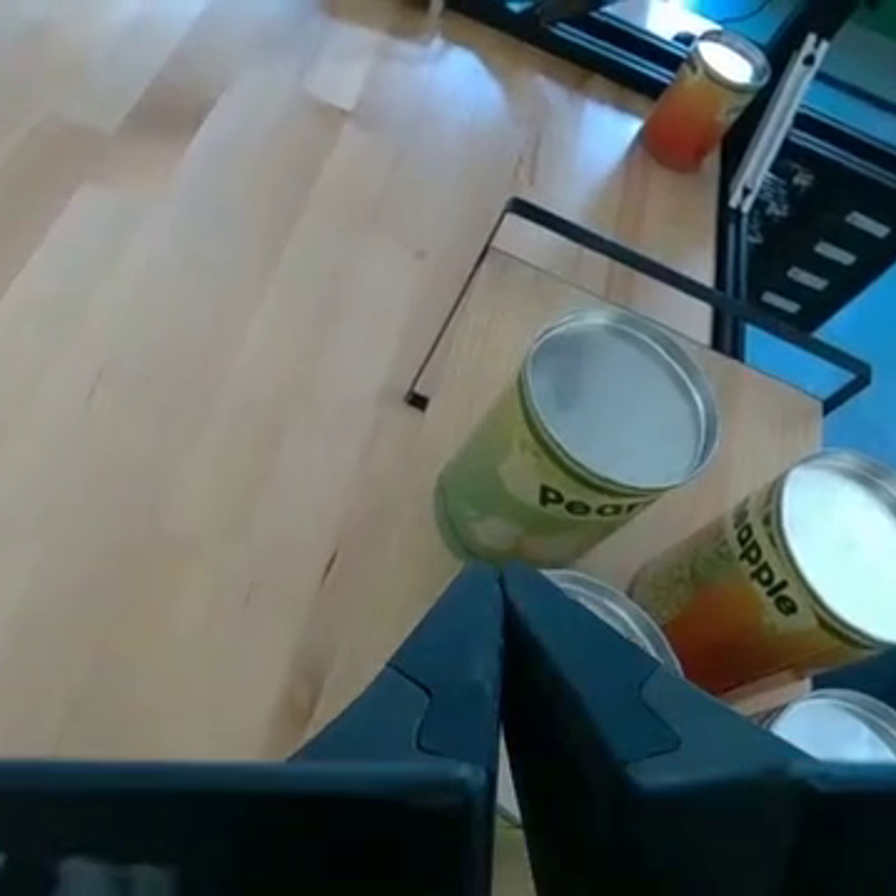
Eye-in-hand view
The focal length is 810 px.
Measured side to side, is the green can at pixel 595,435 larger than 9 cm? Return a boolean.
false
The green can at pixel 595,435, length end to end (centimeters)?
11.5
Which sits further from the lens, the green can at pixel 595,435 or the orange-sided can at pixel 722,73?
orange-sided can
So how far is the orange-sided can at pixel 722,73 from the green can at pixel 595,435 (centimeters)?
53.4
